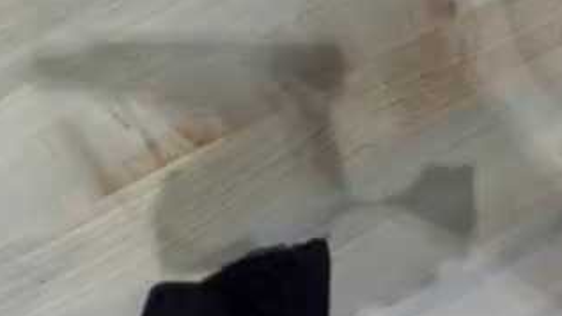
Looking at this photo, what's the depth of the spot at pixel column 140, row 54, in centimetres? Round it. The depth is 37 cm.
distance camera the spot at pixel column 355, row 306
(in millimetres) Around 397 mm.
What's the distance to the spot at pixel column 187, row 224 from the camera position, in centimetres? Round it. Estimated at 38 cm.
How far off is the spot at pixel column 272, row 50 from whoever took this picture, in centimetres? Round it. Around 38 cm.
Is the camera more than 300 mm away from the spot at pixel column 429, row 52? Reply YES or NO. YES.
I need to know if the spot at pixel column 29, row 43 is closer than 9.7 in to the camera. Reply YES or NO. NO.
